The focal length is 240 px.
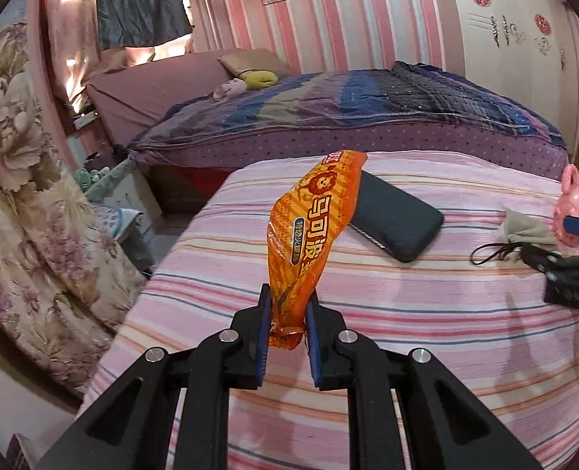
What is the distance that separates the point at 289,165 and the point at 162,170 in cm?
98.9

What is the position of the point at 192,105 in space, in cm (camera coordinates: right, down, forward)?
(-61.9, -83.2, 129.7)

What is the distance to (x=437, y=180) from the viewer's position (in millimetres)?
273

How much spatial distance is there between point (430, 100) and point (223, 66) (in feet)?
6.735

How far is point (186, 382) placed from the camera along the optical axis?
0.061 meters

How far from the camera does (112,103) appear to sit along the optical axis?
98.1 cm

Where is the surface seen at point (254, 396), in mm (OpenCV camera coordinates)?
(-24, 115, 143)

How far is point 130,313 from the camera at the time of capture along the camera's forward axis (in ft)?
0.706

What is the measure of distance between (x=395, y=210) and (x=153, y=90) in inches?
67.60

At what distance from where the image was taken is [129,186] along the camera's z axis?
3.436ft

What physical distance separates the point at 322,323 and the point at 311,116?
79.8 centimetres

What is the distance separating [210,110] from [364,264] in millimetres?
1177

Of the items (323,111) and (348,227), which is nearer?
(348,227)

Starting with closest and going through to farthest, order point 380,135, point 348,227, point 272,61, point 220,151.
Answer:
point 348,227 → point 380,135 → point 220,151 → point 272,61

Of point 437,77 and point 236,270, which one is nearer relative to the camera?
point 236,270

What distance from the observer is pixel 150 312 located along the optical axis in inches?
8.31

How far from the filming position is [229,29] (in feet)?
6.545

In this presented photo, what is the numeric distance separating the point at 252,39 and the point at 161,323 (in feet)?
9.957

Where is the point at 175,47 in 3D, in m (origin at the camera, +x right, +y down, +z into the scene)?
(-0.943, -1.562, 1.384)

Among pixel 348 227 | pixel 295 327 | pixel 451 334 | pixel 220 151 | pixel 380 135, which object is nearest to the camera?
pixel 295 327

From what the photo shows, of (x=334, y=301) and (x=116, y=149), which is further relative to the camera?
(x=116, y=149)

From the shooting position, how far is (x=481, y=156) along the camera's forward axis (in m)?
0.587

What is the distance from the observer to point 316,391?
0.140 meters
